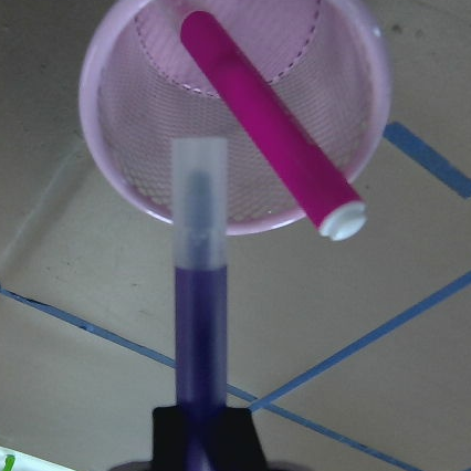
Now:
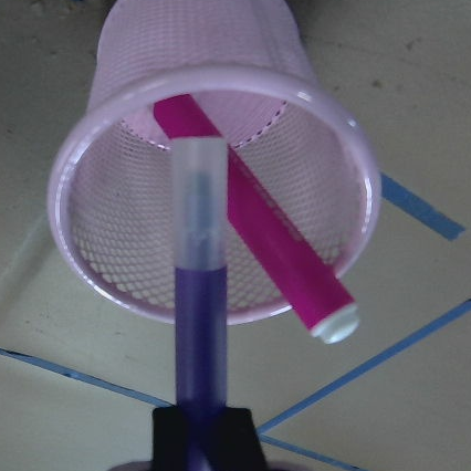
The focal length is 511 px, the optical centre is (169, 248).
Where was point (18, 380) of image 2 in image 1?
[35, 331]
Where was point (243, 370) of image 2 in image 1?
[255, 332]
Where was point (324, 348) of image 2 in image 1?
[333, 311]
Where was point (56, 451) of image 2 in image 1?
[68, 411]
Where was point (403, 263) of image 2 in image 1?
[417, 221]
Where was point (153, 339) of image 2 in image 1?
[168, 293]
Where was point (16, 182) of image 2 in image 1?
[45, 120]
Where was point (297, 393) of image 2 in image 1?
[308, 359]
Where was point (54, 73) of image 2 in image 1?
[88, 7]
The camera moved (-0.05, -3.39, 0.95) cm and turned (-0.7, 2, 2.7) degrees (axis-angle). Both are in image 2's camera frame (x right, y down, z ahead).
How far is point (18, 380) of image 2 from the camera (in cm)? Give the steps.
In image 1: (35, 331)
Lens distortion: small
Without the rotation = (35, 331) rotated by (0.7, -2, -2.7) degrees = (20, 332)
Parallax in y = 332 - 380 = -48 px
Pixels from centre = 332 - 248 = 84 px
Depth = (focal length × move down - pixels from centre × move ahead) / parallax = (511 × (-3.39) - 84 × 0.95) / (-48) = (-1732.29 - 79.8) / (-48) = -1812.09 / (-48) = 37.8 cm
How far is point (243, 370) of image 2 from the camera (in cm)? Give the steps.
In image 1: (255, 332)
Lens distortion: small
Without the rotation = (255, 332) rotated by (0.7, -2, -2.7) degrees = (240, 321)
Parallax in y = 321 - 370 = -49 px
Pixels from centre = 321 - 248 = 73 px
Depth = (focal length × move down - pixels from centre × move ahead) / parallax = (511 × (-3.39) - 73 × 0.95) / (-49) = (-1732.29 - 69.35) / (-49) = -1801.64 / (-49) = 36.8 cm
